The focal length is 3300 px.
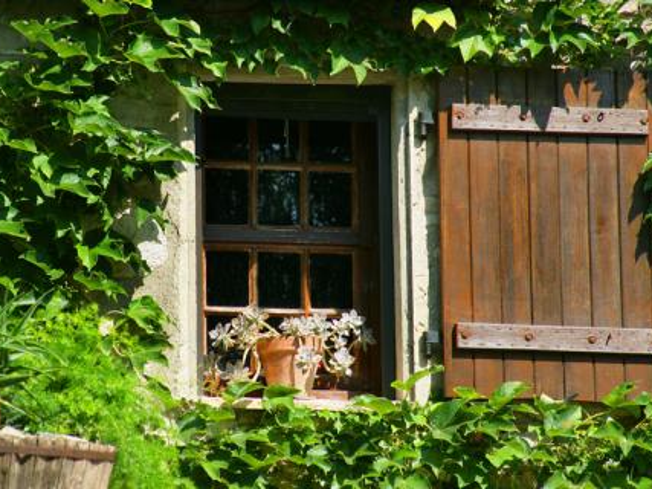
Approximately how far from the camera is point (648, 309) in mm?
12661

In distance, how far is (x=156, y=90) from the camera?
12765 mm

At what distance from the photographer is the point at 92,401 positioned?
36.5 feet

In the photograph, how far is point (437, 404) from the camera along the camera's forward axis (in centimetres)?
1224

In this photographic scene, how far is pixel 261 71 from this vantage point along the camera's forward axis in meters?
12.8

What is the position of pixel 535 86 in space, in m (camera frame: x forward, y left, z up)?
(12.97, -0.82, 0.62)

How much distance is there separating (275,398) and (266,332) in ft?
2.34

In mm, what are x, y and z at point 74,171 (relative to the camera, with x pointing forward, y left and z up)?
(12148, 928, 267)

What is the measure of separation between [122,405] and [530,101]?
8.01 feet

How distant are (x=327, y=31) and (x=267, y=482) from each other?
184cm

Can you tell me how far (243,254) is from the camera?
13.1 m

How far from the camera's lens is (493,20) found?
13.0 meters

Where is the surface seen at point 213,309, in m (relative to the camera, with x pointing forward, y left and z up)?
(12.95, 0.44, -0.25)

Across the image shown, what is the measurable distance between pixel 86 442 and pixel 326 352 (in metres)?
3.31

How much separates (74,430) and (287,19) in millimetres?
2357

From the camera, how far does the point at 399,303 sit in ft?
41.7

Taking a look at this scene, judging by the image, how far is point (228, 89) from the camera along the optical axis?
13.0 metres

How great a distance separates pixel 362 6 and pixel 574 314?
4.80 feet
